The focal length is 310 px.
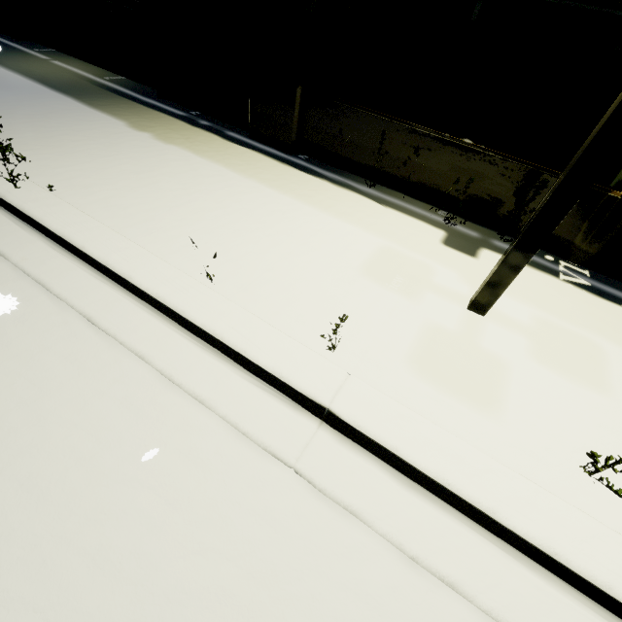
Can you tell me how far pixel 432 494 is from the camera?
2.11 metres

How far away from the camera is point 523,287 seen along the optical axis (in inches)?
145

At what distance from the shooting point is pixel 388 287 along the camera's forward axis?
3262mm

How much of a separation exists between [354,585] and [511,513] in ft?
3.37

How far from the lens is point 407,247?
3.89 m

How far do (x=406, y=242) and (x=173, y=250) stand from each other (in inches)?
109

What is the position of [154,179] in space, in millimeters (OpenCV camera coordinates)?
(-2046, -1717, 4055)

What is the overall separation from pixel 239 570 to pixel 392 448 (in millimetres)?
1125

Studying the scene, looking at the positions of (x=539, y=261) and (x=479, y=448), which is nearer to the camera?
(x=479, y=448)

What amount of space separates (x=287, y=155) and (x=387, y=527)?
5398mm

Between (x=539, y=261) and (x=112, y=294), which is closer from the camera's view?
(x=112, y=294)

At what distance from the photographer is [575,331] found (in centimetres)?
325

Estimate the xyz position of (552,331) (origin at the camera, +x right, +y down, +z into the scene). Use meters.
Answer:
(2.47, 0.21, 3.18)

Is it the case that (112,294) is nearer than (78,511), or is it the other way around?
(78,511)

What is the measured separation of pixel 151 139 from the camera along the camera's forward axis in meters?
4.92

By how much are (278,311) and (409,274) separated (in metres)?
1.63

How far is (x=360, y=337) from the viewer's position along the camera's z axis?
2695 millimetres

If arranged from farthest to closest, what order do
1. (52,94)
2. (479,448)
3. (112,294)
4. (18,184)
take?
1. (52,94)
2. (18,184)
3. (112,294)
4. (479,448)

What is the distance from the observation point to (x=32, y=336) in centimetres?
250

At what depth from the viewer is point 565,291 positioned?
3760 millimetres

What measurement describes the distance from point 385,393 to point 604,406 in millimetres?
1927

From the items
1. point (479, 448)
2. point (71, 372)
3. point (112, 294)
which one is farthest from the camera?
point (112, 294)

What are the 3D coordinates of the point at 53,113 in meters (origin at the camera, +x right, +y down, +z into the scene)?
(-4.15, -3.19, 5.02)
